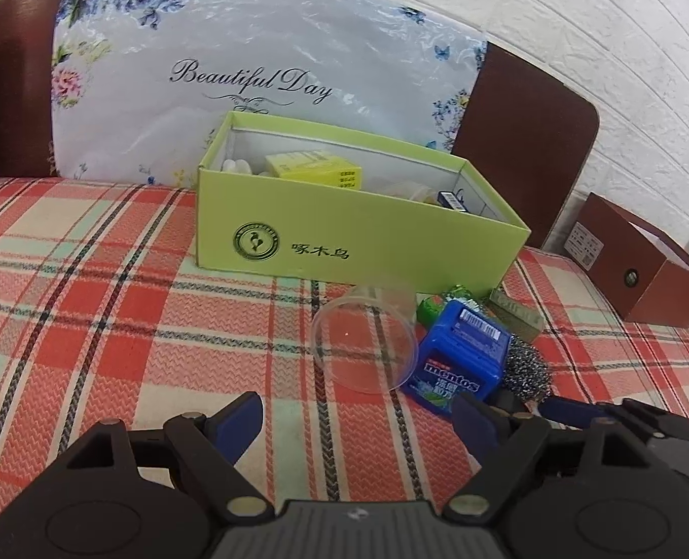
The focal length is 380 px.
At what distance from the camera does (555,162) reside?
0.441 metres

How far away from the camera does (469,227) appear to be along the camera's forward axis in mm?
294

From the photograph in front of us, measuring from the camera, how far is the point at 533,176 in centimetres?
45.2

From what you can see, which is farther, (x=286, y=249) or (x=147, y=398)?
(x=286, y=249)

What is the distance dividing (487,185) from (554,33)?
246 millimetres

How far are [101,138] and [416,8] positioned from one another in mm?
382

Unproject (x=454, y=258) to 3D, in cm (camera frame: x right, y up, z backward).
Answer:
(9.4, 1.9, -31.4)

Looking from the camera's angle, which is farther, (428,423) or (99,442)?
(428,423)

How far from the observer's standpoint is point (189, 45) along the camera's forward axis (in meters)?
0.308

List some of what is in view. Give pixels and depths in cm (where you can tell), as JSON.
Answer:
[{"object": "green box", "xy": [342, 221], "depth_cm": 27.8}, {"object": "tipped clear cup", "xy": [363, 343]}]

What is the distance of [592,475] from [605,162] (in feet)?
1.949

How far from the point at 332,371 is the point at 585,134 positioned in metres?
0.466

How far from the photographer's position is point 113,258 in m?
0.269

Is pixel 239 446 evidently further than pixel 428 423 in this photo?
No

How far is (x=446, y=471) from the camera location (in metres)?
0.203

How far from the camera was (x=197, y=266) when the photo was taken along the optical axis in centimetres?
28.8

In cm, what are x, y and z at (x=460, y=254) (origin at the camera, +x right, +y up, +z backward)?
(9.9, 2.2, -31.2)

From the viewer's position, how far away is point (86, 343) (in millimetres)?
204
